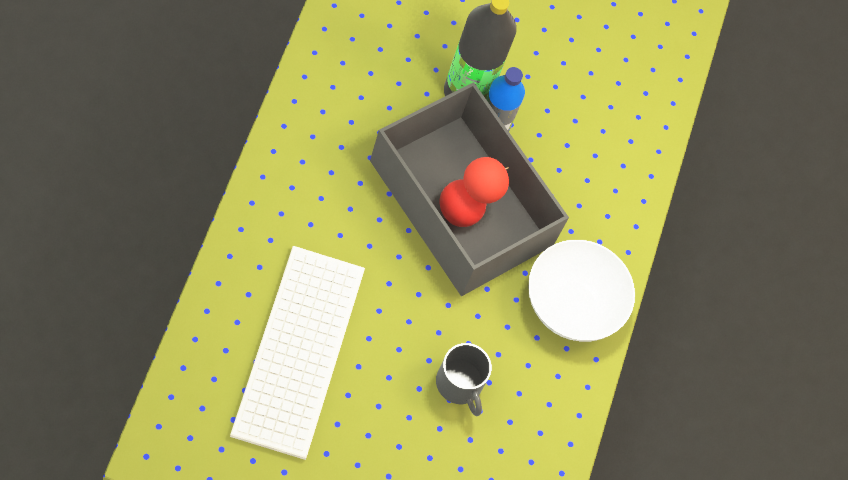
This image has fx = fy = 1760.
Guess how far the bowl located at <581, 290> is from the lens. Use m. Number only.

3.10

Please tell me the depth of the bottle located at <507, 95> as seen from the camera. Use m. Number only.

3.07

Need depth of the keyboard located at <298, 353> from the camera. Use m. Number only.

2.96

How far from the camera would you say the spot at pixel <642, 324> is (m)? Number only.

3.80

